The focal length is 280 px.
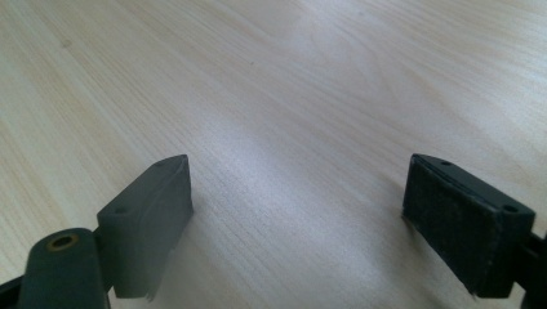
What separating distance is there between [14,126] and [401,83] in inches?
7.01

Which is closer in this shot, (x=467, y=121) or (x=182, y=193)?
(x=182, y=193)

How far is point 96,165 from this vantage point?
0.11 meters

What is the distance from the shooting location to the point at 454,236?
0.07m

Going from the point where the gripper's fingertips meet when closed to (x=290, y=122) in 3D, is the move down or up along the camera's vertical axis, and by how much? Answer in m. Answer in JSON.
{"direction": "up", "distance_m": 0.022}

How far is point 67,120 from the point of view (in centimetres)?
12.5

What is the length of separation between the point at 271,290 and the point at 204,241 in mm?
29

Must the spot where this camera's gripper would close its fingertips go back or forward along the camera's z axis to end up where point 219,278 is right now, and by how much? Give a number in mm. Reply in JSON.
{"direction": "back", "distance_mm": 19}

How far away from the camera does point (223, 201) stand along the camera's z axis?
10.6 cm

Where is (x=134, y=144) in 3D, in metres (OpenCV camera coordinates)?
(-0.058, -0.004, 0.119)

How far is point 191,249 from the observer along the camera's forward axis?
3.87 inches

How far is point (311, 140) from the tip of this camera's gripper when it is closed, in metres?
0.02

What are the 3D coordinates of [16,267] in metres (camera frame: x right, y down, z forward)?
(-0.087, 0.038, 0.095)

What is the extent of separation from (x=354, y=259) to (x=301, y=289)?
0.02 metres

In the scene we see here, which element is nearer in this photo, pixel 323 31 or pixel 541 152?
pixel 541 152

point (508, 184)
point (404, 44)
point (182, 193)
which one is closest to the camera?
point (182, 193)

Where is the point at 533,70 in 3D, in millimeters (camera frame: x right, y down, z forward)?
(128, -42, 136)

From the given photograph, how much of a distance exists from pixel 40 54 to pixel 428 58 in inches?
7.92

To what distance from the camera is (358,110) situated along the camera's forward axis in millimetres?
126

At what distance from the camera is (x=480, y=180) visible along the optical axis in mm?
69

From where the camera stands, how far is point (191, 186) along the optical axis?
109 mm

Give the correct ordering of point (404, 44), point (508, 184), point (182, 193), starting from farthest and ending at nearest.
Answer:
point (404, 44) → point (508, 184) → point (182, 193)

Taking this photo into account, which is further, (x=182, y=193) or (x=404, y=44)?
(x=404, y=44)

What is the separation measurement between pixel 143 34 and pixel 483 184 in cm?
16.6

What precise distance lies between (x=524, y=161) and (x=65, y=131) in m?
0.19

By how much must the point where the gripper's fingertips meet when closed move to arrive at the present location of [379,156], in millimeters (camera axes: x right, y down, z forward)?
(35, -8, 3)

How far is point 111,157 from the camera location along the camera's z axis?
0.12 meters
